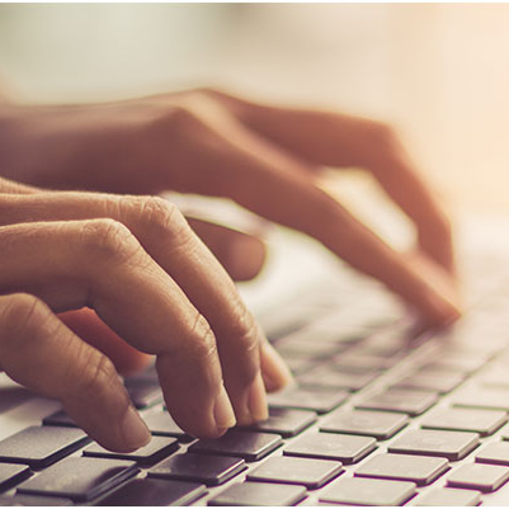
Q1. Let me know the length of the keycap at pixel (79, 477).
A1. 17 mm

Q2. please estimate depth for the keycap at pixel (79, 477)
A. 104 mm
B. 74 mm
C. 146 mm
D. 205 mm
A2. D. 205 mm

